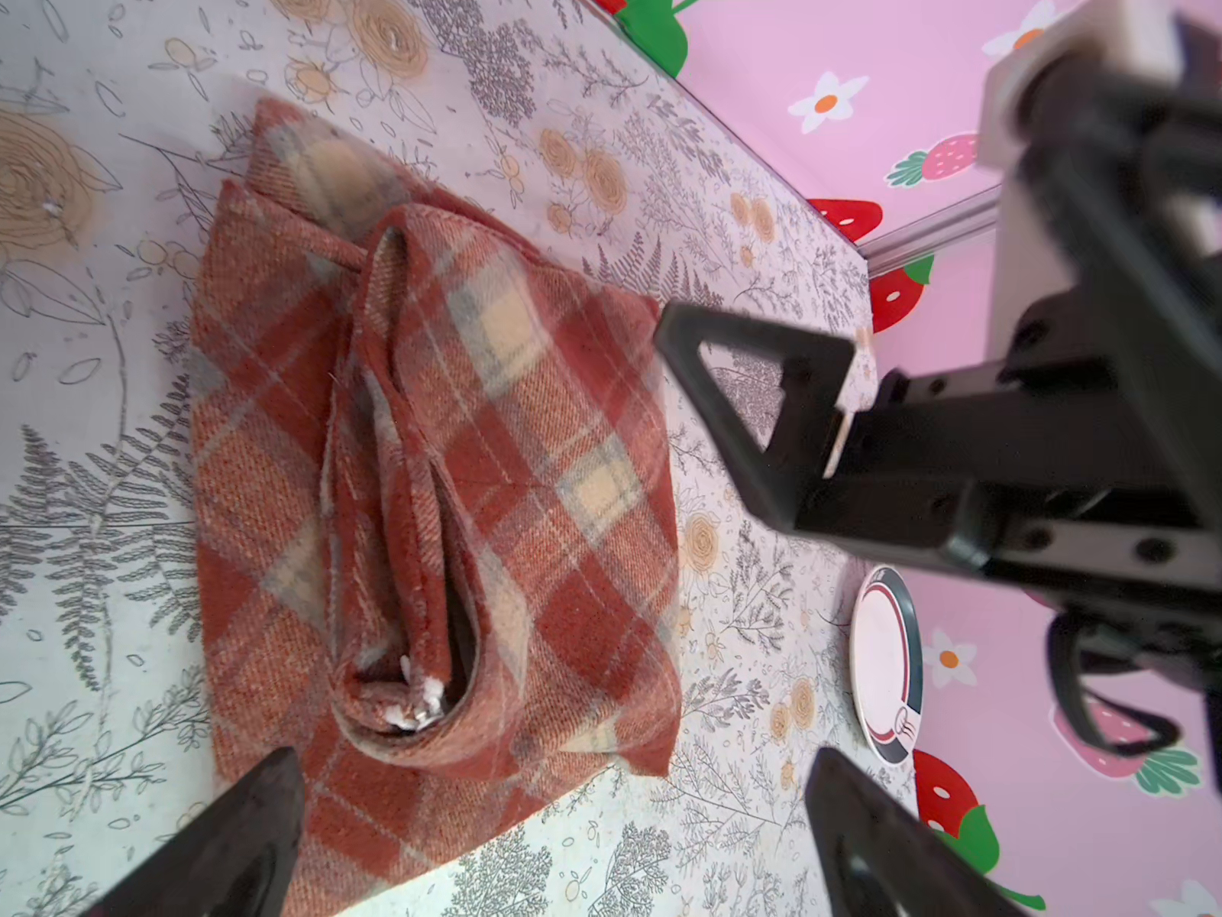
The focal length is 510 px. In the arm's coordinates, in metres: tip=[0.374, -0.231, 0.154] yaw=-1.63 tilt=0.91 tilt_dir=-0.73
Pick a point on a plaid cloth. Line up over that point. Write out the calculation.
Plaid cloth: pixel (439, 517)
Going straight down, the gripper lands at: (372, 701)
Error right in the image ~ 0.017 m
Error up in the image ~ 0.056 m
Image right, in the arm's axes = (cos(yaw), sin(yaw)) = (cos(-1.63), sin(-1.63)) = (-0.059, -0.998)
Image up, in the arm's axes = (-sin(yaw), cos(yaw)) = (0.998, -0.059)
Move = error right * image right + error up * image up = 0.017 * (-0.059, -0.998) + 0.056 * (0.998, -0.059) = (0.055, -0.020) m
Goal = tip + move = (0.374, -0.231) + (0.055, -0.020) = (0.429, -0.251) m
Length of the move = sqrt(0.055**2 + (-0.020)**2) = 0.059 m
Lined up before the move (within 0.02 m)? 0.059 >= 0.02, so no
